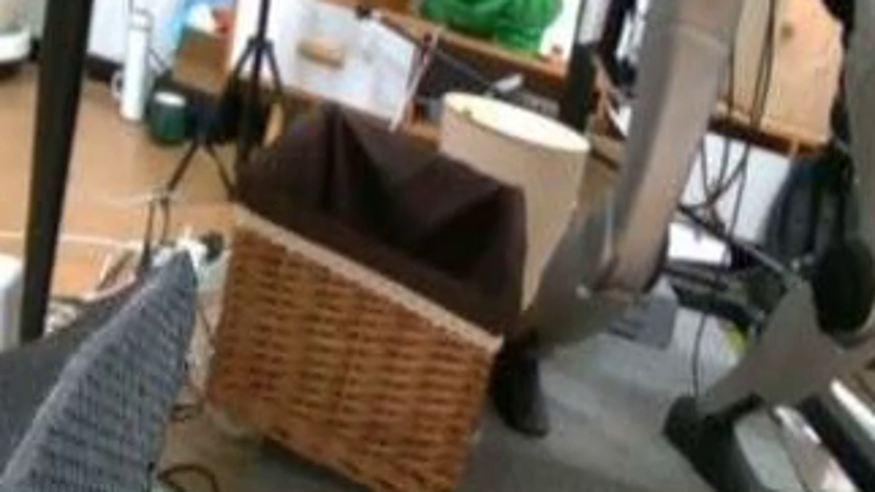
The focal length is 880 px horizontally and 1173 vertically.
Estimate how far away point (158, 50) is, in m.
2.502
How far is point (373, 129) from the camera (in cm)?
127.5
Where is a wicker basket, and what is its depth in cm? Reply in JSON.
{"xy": [341, 362], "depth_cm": 94.6}
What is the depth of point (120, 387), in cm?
9.8
